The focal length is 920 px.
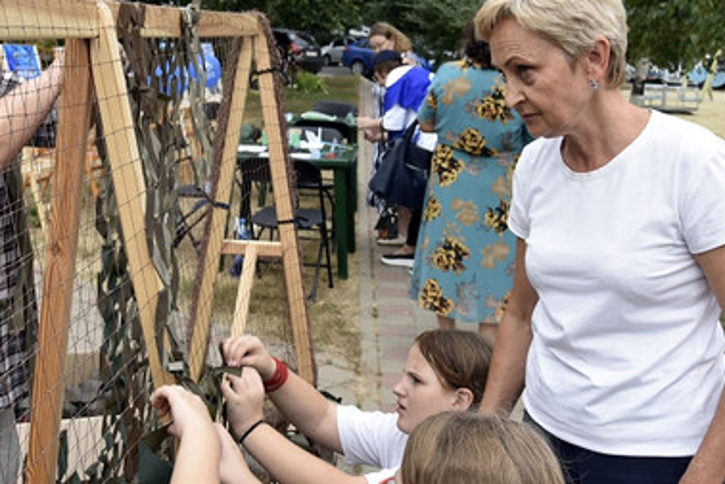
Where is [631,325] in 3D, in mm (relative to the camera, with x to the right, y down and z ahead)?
(521, 160, 1797)

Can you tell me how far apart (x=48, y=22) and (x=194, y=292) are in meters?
0.96

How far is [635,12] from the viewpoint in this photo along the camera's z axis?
26.6ft

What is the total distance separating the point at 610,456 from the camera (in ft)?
6.00

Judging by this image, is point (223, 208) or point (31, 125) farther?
point (223, 208)

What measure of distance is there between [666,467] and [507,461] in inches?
23.1

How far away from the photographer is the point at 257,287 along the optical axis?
6255 mm

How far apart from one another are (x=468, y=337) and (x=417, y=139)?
14.2 feet

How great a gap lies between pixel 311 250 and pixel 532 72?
5.99 metres

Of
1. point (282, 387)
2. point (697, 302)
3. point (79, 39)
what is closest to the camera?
point (79, 39)

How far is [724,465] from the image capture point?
1.73 metres

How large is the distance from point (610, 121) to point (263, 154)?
4.66 meters

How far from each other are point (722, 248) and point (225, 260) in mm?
4403

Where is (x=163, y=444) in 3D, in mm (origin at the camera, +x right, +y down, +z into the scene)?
(-356, 361, 1674)

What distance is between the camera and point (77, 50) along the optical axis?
1477 mm

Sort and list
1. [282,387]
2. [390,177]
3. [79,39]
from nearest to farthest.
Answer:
1. [79,39]
2. [282,387]
3. [390,177]

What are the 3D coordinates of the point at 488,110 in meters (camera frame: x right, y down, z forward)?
(0.55, -0.57, 3.98)

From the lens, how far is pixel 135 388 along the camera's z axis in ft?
5.50

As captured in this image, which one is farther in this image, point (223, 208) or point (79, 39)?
point (223, 208)

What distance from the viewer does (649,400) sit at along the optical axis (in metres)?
1.79

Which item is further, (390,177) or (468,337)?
(390,177)

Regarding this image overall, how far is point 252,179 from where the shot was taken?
736 cm

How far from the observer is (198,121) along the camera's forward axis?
1902 mm
